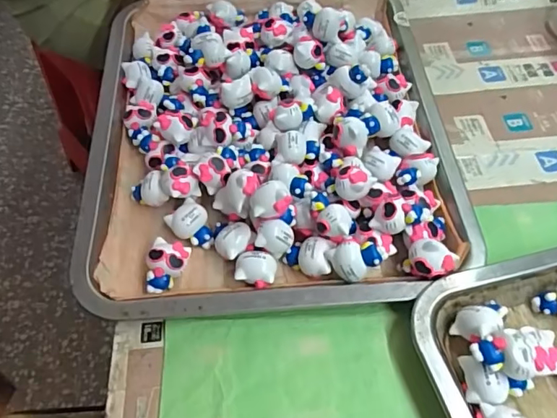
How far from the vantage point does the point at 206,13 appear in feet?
1.399

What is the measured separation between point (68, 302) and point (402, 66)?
3.284ft

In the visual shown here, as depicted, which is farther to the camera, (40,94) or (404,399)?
(40,94)

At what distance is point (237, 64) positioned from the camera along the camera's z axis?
386 mm

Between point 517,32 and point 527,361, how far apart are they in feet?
1.102

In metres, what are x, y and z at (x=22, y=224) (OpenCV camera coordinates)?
(-0.668, 0.041, 1.302)

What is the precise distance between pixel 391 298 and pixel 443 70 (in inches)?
9.61

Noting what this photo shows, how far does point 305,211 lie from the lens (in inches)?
13.04

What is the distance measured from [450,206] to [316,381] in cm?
14.7

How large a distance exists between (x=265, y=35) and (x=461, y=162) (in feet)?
0.601

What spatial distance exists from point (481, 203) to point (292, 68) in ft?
0.572

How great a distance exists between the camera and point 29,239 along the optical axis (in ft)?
4.223

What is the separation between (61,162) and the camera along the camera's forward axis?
144.1cm

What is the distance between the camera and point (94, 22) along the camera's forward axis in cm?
80.6

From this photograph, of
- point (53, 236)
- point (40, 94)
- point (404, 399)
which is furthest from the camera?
point (40, 94)

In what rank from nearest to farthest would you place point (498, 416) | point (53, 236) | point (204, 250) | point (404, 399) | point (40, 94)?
point (498, 416) < point (404, 399) < point (204, 250) < point (53, 236) < point (40, 94)

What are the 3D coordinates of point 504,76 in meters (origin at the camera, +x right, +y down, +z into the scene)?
(0.198, -0.116, 0.443)

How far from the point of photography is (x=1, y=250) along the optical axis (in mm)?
1284

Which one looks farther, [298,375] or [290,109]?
[290,109]

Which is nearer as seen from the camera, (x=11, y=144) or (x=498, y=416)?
(x=498, y=416)

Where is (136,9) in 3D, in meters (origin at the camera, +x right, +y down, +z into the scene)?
(-0.132, -0.185, 0.455)

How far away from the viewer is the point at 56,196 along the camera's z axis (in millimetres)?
1370

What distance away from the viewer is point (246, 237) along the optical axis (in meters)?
0.329
